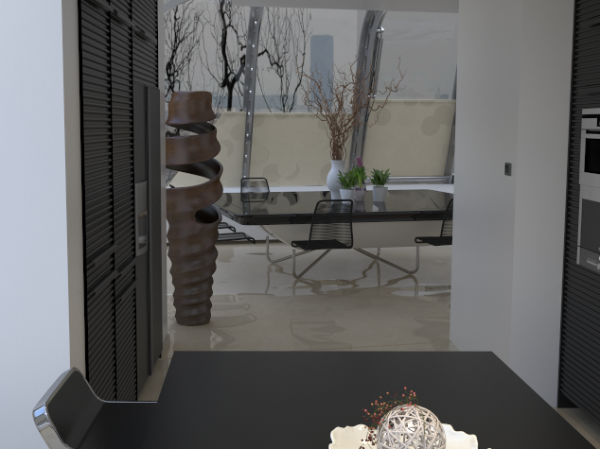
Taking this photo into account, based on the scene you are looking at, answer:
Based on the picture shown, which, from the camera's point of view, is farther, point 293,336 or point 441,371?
point 293,336

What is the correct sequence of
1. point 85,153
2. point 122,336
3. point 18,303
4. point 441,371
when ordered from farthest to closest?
point 122,336
point 85,153
point 18,303
point 441,371

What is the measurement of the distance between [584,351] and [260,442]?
2995 mm

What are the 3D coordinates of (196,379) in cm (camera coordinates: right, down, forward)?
(-29, 44, 235)

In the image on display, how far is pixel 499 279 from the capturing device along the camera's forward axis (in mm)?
4960

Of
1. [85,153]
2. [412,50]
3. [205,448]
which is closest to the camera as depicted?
[205,448]

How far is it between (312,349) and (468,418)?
3.88 metres

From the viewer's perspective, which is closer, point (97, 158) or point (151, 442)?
point (151, 442)

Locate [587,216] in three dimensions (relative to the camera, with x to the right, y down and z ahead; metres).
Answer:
(1.46, -0.04, 4.39)

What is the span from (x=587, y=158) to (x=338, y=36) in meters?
7.11

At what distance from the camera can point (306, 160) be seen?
38.0 feet

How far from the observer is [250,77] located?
1090 centimetres

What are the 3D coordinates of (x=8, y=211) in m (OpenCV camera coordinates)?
(-1.07, -0.05, 3.01)

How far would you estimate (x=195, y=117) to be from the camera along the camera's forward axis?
632cm

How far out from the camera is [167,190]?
6.37 m

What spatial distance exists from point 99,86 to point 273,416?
205 cm

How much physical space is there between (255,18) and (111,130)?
23.2 ft

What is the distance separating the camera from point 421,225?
8476 mm

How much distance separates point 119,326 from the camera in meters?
4.09

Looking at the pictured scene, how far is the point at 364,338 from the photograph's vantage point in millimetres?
6237

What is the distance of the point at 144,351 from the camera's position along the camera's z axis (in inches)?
191

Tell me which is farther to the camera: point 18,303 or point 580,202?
point 580,202

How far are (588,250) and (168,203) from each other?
323 cm
